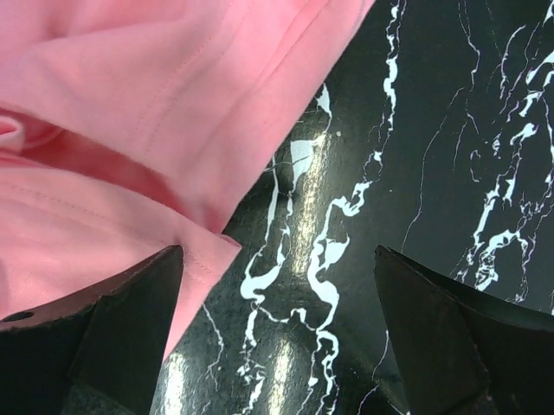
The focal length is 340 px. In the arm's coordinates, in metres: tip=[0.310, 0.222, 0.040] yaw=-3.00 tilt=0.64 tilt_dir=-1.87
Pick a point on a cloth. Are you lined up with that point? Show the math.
Cloth: at (147, 110)
Spot straight below the gripper: (258, 230)
Error right in the image ≈ -0.047 m
Error up in the image ≈ 0.062 m
Image right, in the arm's axes = (cos(yaw), sin(yaw)) = (cos(-3.00), sin(-3.00)) = (-0.990, -0.141)
Image up, in the arm's axes = (-sin(yaw), cos(yaw)) = (0.141, -0.990)
Move = error right × image right + error up × image up = -0.047 × (-0.990, -0.141) + 0.062 × (0.141, -0.990) = (0.055, -0.055) m
Goal = tip + move = (0.310, 0.222) + (0.055, -0.055) = (0.365, 0.167) m
Length of the move = √(0.055² + (-0.055)²) = 0.078 m
Lined up (within 0.02 m)? 0.078 ≥ 0.02, so no
